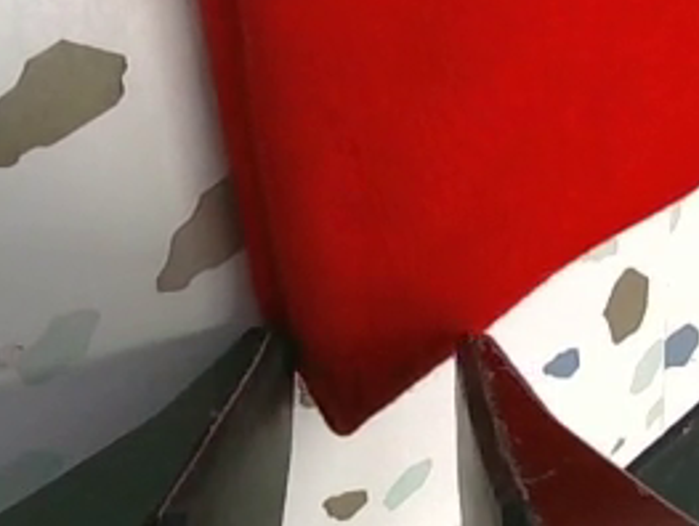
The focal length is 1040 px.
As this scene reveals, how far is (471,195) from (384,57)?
0.099ft

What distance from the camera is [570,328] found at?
0.206 m

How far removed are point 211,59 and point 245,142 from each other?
1.2 cm

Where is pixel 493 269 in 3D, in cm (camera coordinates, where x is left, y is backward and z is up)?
(-2.3, -16.7, -0.1)

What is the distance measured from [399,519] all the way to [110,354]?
0.078m

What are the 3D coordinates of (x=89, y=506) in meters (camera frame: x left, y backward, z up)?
(0.021, -0.088, -0.020)

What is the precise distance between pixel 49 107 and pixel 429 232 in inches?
2.31

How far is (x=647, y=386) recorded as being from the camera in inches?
9.36

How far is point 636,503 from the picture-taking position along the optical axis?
0.285ft

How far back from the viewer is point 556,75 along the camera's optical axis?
0.525 feet

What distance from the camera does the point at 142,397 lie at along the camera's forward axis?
143 millimetres

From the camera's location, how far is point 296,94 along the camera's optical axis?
129 mm

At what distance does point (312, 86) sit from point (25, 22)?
0.035 meters

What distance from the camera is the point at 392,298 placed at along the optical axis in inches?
6.00

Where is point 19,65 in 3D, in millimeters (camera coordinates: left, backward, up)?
(35, -113, 21)

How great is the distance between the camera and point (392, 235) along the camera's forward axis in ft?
0.483

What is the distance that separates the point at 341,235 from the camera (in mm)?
141
